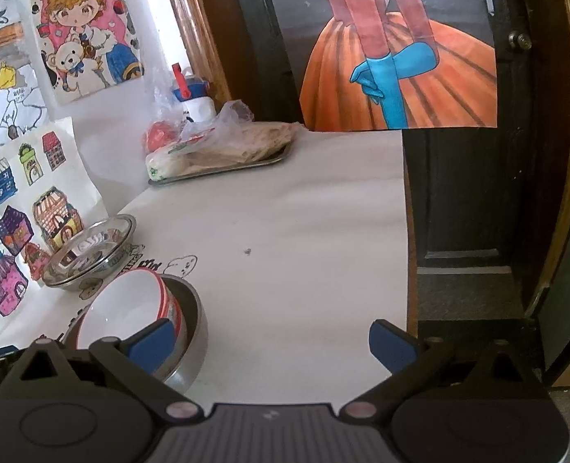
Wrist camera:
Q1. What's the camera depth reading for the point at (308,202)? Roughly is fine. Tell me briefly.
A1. About 39 cm from the camera.

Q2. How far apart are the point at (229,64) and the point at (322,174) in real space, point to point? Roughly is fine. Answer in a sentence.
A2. They're about 44 cm apart.

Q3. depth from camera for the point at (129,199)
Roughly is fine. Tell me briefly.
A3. 56 cm, roughly.

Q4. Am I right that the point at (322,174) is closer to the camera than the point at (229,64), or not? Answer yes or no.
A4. Yes

